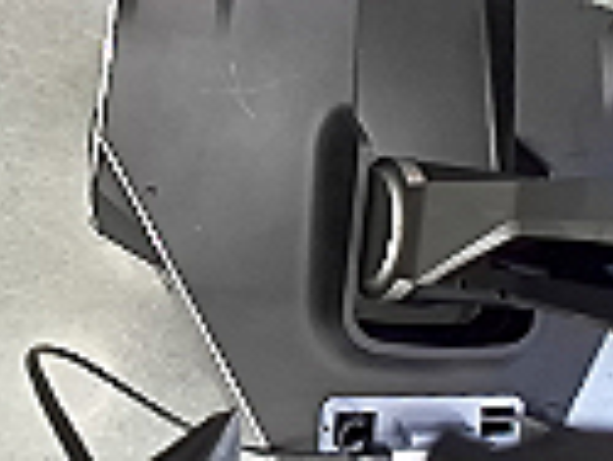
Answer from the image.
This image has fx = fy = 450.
Operator: Would you say pixel (x=370, y=296) sits under 20 cm away from the camera?
A) No B) Yes
Robot: A
Operator: Pixel (x=365, y=414) or pixel (x=438, y=22), farther from camera?
A) pixel (x=438, y=22) B) pixel (x=365, y=414)
Robot: A
Operator: need distance pixel (x=438, y=22) to pixel (x=365, y=414)
A) 21.2 cm B) 44.1 cm
Robot: B
Operator: What depth does the camera see pixel (x=517, y=218) at?
A) 25.2 cm B) 12.3 cm
Robot: A
Operator: Give an estimate of the distance between pixel (x=517, y=218) and pixel (x=291, y=164).
A) 21.3 cm B) 34.0 cm C) 54.3 cm D) 86.7 cm
Robot: A
Operator: How far into the scene is pixel (x=291, y=164), counting from the camera?
A) 41.0 cm B) 88.2 cm
Robot: A
Operator: Pixel (x=125, y=179) and pixel (x=71, y=80): which is further from the camera?
A) pixel (x=71, y=80) B) pixel (x=125, y=179)
Robot: A
